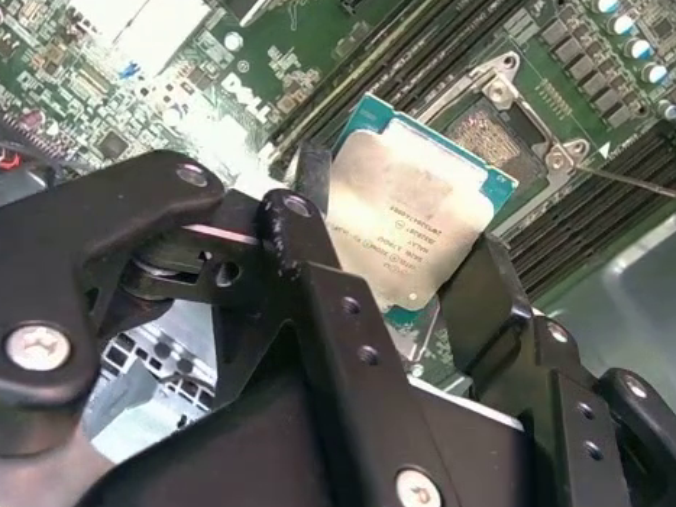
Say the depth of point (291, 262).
about 9.3 cm
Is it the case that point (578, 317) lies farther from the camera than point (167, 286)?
yep
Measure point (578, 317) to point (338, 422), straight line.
about 26.1 cm
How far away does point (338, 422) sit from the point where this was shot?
about 6.7 cm
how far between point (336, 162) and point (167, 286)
about 5.4 cm
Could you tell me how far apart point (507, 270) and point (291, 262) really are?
about 6.4 cm
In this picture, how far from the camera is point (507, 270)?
about 13.5 cm
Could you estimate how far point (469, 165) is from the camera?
about 13.8 cm
